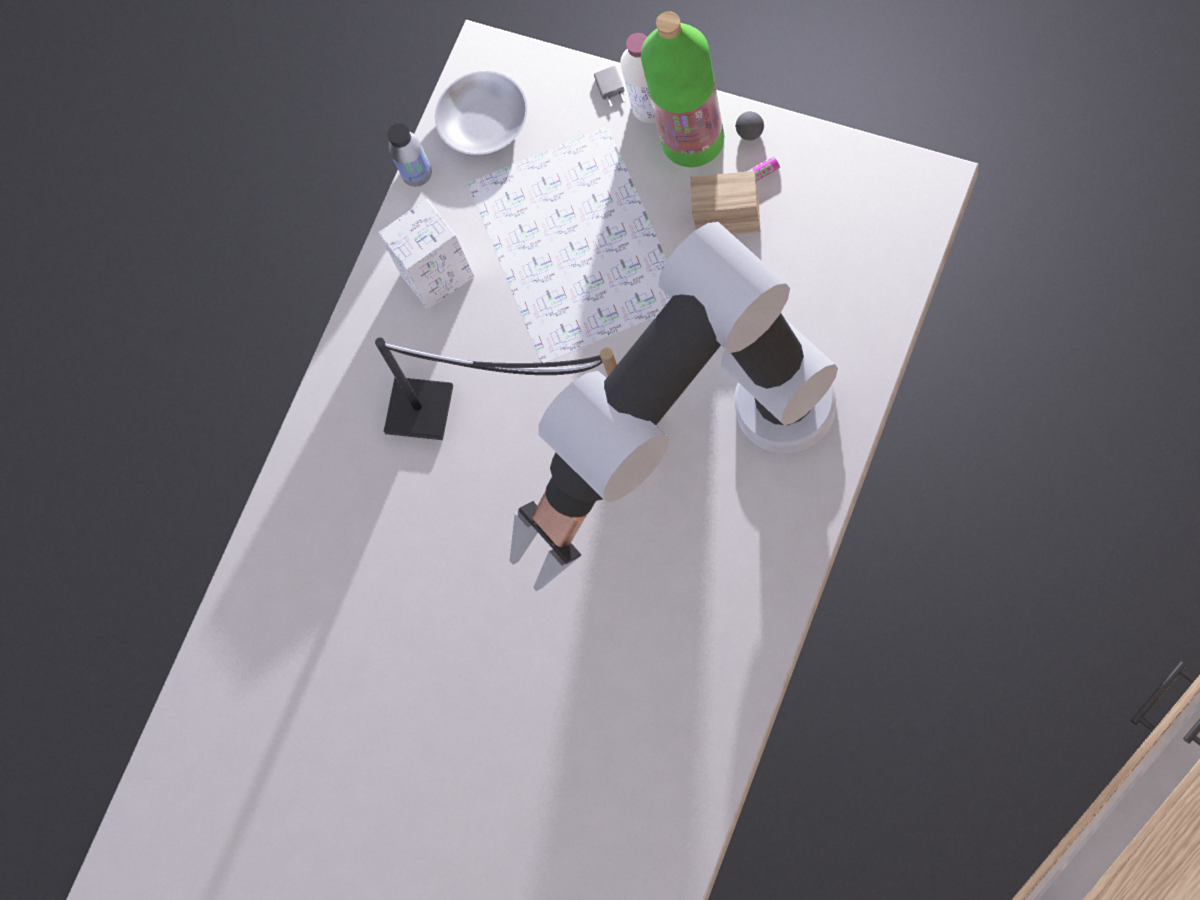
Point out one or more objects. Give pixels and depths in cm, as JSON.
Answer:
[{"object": "bowl", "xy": [481, 112], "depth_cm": 320.5}, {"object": "box", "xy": [427, 254], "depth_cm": 299.6}]

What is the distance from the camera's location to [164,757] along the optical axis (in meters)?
2.947

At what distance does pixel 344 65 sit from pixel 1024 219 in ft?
4.045

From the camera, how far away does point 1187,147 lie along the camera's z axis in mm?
3805

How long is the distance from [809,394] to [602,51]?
4.465 feet

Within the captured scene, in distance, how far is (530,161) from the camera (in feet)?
10.405

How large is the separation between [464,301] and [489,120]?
0.274m

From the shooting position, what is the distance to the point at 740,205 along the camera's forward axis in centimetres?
301.8

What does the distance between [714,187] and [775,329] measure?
1.438 ft

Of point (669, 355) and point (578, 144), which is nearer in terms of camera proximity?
point (669, 355)

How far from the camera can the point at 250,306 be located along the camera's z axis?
394.5 centimetres

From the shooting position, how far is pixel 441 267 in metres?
3.045

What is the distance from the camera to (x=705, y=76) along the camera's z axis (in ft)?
9.650

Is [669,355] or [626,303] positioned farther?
[626,303]

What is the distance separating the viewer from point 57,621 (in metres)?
3.793

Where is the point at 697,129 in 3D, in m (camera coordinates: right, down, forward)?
(0.129, -0.425, 3.038)

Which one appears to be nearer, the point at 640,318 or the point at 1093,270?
the point at 640,318

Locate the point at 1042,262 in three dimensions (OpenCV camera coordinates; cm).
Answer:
(72.9, -30.9, 377.0)
